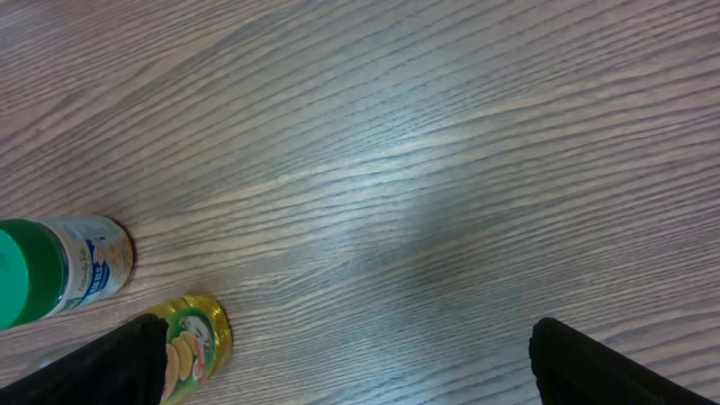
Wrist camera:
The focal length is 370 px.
Sideways adjustment for the bottle at [65, 254]? A rough figure will do.
Left by 19 centimetres

depth from camera for the bottle at [65, 254]
A rough figure will do.
Approximately 23 centimetres

